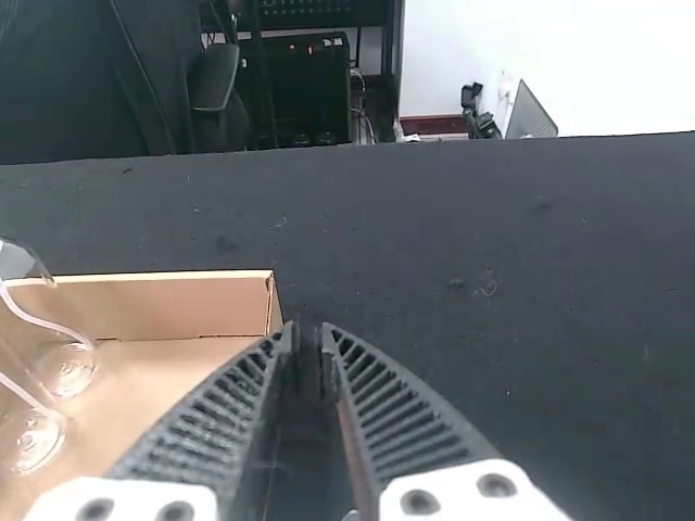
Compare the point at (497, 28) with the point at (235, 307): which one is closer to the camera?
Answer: the point at (235, 307)
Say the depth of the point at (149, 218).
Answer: 35.7 cm
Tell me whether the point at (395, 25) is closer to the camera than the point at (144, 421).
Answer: no
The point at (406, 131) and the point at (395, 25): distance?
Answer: 31.1 cm
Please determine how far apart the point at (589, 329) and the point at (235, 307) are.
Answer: 19.3 cm
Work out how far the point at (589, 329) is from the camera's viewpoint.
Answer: 27.3 cm
